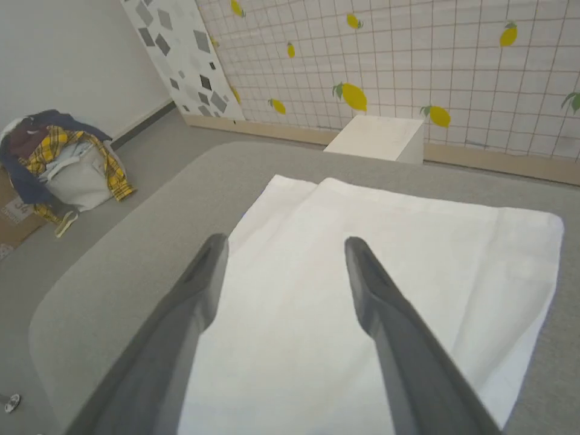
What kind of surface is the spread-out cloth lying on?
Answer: A plain grey surface with a rounded edge
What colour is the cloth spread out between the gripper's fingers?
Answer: The cloth is white.
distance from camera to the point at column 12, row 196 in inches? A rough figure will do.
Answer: 52
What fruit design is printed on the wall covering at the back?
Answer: Yellow lemons with green leaves
